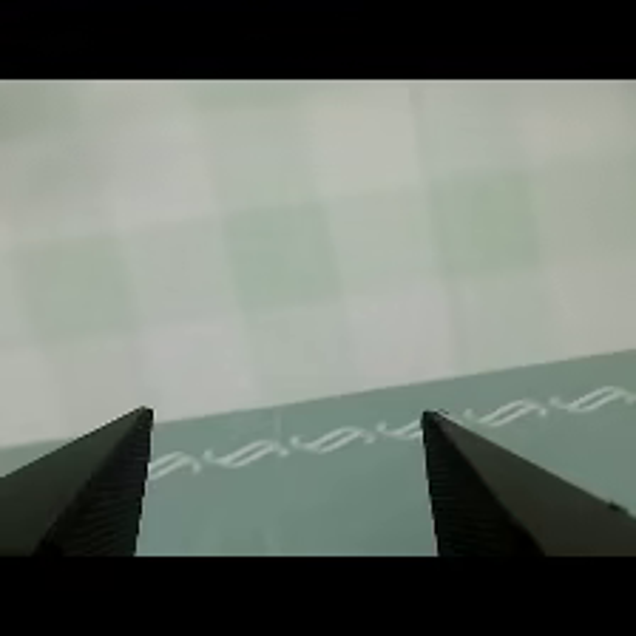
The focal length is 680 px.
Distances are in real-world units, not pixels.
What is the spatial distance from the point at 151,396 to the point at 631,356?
19.4 cm

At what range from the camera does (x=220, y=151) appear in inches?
10.11

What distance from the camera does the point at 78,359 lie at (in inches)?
10.51

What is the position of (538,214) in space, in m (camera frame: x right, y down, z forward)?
(0.094, -0.045, 0.266)

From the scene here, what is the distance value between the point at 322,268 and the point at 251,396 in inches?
2.29

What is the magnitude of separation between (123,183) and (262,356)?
8.5cm

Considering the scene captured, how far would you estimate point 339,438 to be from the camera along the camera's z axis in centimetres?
27.7

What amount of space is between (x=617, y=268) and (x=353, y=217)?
0.107 m

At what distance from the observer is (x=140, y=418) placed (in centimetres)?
11.3

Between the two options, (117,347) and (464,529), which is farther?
(117,347)

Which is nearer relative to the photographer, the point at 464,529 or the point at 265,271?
the point at 464,529

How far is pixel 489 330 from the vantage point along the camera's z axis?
272 millimetres

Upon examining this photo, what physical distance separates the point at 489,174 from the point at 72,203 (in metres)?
0.159

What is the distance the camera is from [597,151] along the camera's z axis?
264 mm

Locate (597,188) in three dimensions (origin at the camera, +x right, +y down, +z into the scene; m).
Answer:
(0.117, -0.055, 0.266)

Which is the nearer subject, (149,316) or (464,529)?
(464,529)

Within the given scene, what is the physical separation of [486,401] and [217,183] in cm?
13.8

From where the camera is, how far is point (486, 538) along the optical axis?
9.0 cm

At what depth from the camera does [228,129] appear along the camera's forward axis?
256mm

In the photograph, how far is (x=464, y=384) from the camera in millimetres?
275

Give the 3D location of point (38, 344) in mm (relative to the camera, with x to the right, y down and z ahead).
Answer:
(-100, 6, 265)
